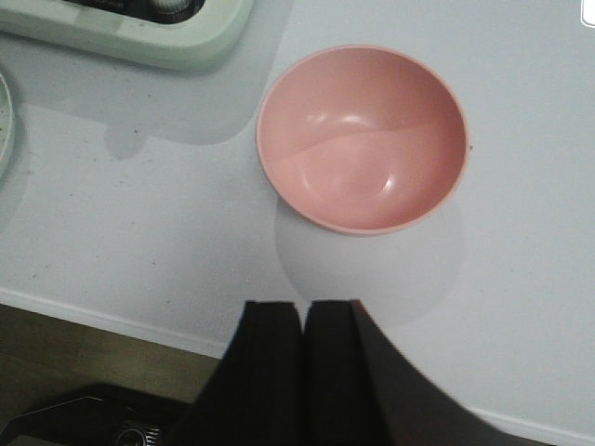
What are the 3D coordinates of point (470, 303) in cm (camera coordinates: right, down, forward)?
(12.2, 6.3, 31.8)

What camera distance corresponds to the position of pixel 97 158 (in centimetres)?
34.9

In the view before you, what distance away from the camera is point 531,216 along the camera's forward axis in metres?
0.339

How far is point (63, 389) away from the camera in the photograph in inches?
41.52

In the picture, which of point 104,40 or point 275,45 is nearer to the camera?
point 104,40

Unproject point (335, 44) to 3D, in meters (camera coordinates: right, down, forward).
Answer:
(0.034, -0.142, 0.389)

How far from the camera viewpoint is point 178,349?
0.307m

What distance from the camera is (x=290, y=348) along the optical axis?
0.099 meters

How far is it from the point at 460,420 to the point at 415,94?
292mm

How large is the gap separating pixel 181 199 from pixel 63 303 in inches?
4.16

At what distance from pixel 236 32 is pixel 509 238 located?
24.8 cm

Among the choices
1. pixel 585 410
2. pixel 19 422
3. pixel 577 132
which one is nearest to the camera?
pixel 585 410

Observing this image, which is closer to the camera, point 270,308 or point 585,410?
point 270,308

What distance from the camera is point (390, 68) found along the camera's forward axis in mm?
334

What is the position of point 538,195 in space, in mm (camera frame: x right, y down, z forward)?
(182, -12, 345)

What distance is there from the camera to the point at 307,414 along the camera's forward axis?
85 mm

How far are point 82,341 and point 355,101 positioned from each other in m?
0.997

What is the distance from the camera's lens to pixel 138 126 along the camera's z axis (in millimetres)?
359

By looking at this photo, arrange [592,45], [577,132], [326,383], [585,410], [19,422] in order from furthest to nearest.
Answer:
[19,422]
[592,45]
[577,132]
[585,410]
[326,383]

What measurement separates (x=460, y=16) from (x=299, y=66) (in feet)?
0.572

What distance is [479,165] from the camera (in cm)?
35.3

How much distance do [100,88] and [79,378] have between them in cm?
91.0

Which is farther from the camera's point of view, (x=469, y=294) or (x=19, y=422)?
(x=19, y=422)
